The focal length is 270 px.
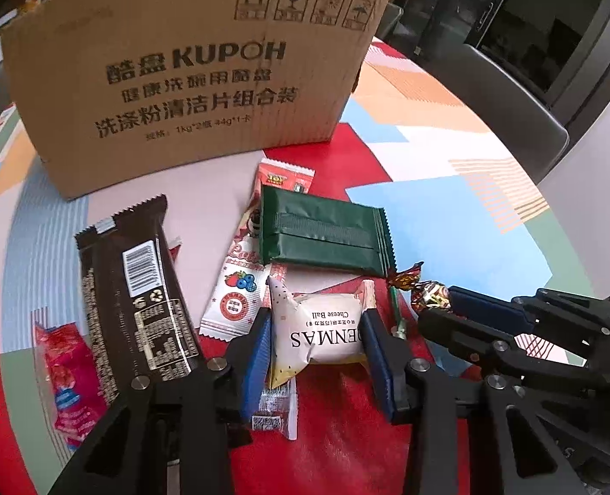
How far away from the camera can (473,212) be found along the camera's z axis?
219 mm

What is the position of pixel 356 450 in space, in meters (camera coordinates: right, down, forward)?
(0.026, 0.107, 0.108)

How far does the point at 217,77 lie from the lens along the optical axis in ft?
0.408

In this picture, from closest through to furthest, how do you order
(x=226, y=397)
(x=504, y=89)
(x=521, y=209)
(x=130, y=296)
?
(x=226, y=397) < (x=130, y=296) < (x=521, y=209) < (x=504, y=89)

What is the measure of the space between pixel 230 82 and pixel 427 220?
0.579ft

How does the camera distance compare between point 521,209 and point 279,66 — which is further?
point 521,209

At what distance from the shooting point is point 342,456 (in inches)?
4.15

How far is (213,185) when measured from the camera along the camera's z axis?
0.570 ft

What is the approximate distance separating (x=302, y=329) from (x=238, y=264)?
52 millimetres

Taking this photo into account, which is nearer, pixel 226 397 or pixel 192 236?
pixel 226 397

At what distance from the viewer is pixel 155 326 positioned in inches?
3.64

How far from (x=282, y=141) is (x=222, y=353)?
0.158m

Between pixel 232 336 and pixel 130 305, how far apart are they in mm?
54

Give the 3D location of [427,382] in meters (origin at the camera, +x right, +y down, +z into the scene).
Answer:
(0.036, 0.040, 0.066)

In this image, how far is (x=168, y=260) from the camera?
0.356ft

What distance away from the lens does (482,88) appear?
0.412 m

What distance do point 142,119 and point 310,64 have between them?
4.33 inches

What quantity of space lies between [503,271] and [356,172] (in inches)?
6.34

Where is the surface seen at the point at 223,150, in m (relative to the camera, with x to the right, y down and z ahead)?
(-0.061, -0.071, 0.181)

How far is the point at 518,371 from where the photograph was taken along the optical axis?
0.069m

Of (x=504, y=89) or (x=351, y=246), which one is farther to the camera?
(x=504, y=89)

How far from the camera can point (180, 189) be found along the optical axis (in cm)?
16.7

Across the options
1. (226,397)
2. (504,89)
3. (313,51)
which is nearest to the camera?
(226,397)
